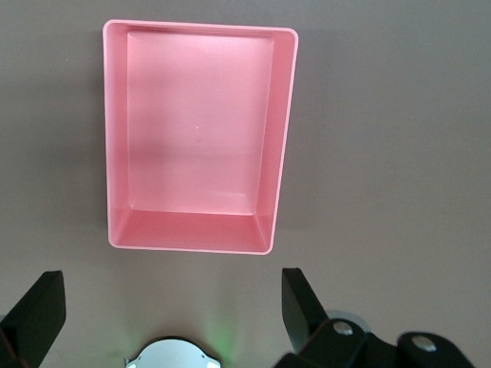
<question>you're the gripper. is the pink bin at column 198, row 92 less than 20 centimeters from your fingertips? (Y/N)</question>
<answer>N</answer>
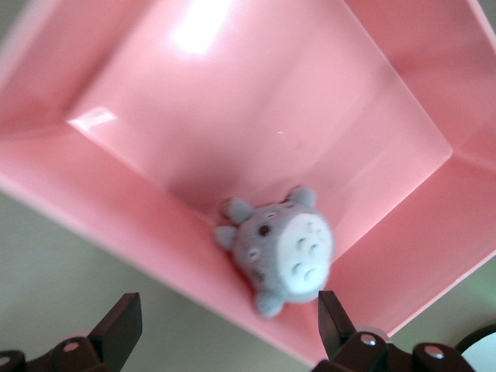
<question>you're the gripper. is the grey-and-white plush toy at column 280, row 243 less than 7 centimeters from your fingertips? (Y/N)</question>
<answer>N</answer>
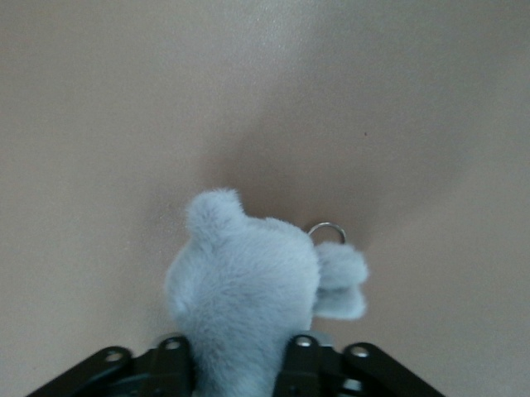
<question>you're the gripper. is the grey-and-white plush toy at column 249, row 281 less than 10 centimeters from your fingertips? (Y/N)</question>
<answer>Y</answer>
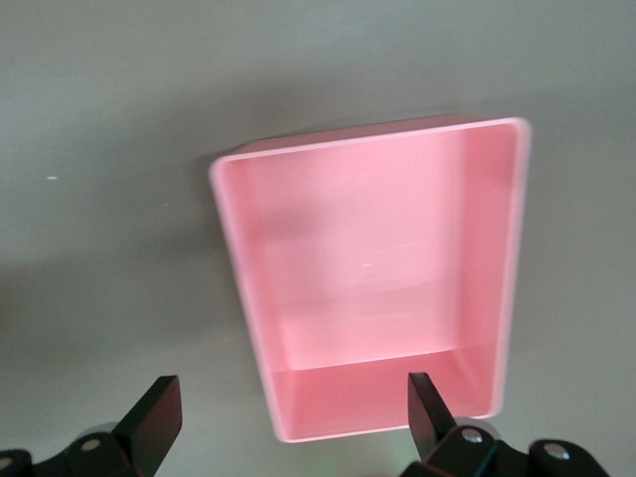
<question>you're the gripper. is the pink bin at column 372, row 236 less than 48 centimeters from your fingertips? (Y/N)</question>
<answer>Y</answer>
